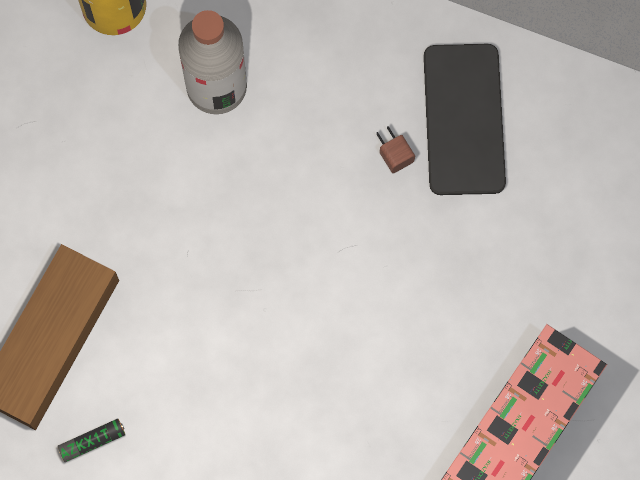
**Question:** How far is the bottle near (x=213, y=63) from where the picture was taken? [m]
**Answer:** 1.74 m

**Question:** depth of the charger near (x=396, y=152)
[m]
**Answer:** 1.83 m

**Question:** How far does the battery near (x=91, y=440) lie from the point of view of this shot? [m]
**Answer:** 1.76 m

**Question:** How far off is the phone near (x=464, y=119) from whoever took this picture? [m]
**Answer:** 1.86 m

